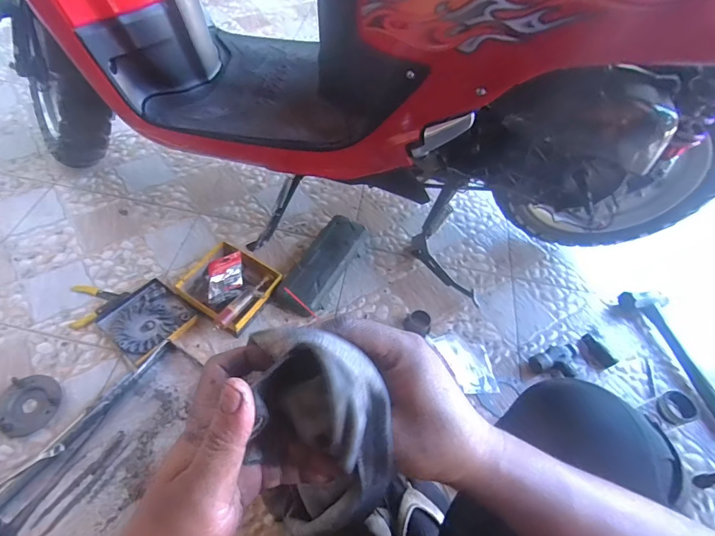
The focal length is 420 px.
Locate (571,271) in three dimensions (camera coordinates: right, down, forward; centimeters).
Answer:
(55.0, 0.8, 113.7)

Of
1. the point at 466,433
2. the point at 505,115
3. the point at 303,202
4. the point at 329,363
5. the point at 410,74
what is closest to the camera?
the point at 329,363

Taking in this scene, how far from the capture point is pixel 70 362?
2.534ft

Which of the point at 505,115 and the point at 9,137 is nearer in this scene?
the point at 505,115

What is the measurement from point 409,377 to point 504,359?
74.9cm

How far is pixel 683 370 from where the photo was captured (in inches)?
38.61

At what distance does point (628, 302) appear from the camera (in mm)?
1066

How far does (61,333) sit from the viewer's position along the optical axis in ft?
2.65

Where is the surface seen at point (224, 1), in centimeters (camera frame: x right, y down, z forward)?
(-60.5, -121.0, 184.2)

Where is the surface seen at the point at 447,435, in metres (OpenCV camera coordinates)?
(0.050, 0.096, 0.243)

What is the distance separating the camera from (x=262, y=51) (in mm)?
994

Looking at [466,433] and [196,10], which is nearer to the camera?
[466,433]

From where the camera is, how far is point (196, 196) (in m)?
1.08

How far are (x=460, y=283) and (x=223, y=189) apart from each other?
26.40 inches

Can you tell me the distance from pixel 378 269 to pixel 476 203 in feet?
1.34

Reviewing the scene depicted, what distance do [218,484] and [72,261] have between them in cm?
93.2

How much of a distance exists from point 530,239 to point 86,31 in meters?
1.10

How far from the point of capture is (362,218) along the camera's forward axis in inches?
45.04

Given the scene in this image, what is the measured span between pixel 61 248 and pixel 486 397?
1012 millimetres

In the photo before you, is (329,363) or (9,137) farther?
(9,137)

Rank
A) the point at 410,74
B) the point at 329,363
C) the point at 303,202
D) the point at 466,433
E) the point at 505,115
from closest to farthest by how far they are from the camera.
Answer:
1. the point at 329,363
2. the point at 466,433
3. the point at 410,74
4. the point at 505,115
5. the point at 303,202

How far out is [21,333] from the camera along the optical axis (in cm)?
79.6

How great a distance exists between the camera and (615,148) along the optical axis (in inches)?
30.67
